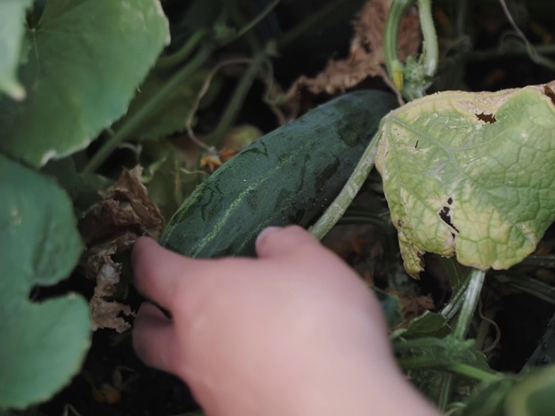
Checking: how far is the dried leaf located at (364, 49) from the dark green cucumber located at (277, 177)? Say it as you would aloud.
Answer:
seventeen centimetres
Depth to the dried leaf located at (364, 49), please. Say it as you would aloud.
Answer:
eighty-nine centimetres
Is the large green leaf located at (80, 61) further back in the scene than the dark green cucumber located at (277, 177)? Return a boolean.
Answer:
false
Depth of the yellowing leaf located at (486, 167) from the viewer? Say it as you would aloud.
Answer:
sixty-nine centimetres
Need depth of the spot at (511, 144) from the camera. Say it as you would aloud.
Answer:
sixty-nine centimetres
